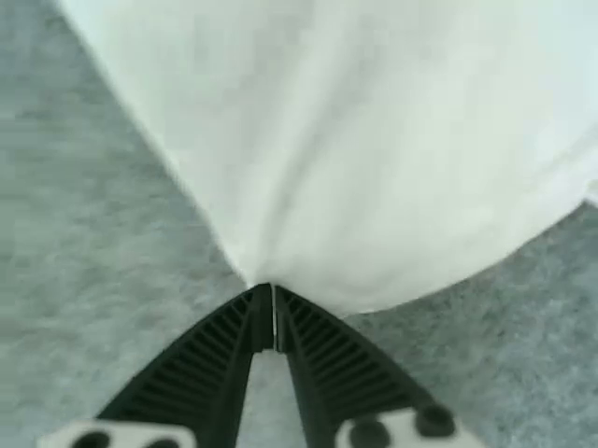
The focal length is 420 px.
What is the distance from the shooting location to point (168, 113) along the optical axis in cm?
13.1

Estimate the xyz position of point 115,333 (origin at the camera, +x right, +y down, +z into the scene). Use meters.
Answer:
(-0.071, 0.043, 0.166)

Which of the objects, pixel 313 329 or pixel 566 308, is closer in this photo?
pixel 313 329

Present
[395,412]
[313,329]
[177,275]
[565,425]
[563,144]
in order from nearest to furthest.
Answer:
[395,412] < [313,329] < [563,144] < [177,275] < [565,425]

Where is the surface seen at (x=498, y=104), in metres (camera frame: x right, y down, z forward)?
(0.059, -0.036, 0.125)

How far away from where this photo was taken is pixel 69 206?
0.479 ft

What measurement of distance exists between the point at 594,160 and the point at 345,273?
0.275ft

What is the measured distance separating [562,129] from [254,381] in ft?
0.470

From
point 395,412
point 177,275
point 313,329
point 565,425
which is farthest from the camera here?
point 565,425

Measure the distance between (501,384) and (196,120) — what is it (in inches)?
6.25

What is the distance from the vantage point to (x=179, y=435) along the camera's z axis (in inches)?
2.86

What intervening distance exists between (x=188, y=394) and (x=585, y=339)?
0.159 metres

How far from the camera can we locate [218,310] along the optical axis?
0.376 ft

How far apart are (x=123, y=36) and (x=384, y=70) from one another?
77mm

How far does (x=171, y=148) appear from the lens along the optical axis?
134 mm

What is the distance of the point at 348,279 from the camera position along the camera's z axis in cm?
14.2

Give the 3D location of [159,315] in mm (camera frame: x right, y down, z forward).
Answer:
(-53, 35, 163)

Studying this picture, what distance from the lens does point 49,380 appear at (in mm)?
174

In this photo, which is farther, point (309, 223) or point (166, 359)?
point (309, 223)

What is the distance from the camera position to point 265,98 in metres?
0.125

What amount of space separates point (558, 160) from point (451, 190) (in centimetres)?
3.3

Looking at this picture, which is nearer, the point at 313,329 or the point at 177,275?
the point at 313,329

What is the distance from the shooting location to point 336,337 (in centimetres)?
10.4
